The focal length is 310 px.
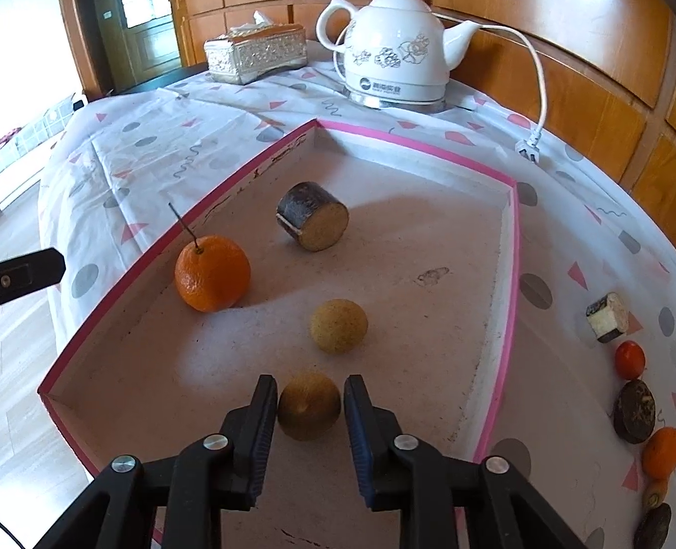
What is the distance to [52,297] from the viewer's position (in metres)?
0.193

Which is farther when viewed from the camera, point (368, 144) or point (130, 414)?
point (368, 144)

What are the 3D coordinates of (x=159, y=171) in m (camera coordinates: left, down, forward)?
(0.175, -0.108, 0.260)

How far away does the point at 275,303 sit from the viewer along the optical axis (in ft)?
0.535

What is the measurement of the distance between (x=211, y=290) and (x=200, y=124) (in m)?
0.302

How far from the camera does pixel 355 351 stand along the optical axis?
0.148 m

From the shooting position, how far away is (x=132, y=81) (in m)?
2.595

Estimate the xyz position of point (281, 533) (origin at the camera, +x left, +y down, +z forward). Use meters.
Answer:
(0.021, 0.105, 0.091)

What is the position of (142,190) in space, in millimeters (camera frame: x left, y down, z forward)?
(179, -83, 238)

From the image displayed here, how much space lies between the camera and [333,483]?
0.107m

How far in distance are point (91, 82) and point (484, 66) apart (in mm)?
2537

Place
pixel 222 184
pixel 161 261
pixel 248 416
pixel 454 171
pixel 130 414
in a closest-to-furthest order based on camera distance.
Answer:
1. pixel 248 416
2. pixel 130 414
3. pixel 161 261
4. pixel 222 184
5. pixel 454 171

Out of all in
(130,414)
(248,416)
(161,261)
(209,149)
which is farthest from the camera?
(209,149)

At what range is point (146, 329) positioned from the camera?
147 mm

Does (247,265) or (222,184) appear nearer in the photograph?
(247,265)

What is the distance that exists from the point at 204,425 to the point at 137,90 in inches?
30.46

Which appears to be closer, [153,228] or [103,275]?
[103,275]

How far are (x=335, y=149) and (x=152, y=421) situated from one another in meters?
0.253

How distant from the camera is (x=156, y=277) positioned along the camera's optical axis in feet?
0.514

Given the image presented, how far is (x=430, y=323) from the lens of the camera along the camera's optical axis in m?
0.160

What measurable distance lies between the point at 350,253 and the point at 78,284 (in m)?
0.203

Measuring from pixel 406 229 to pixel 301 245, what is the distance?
0.072 m

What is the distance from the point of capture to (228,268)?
14.2 cm
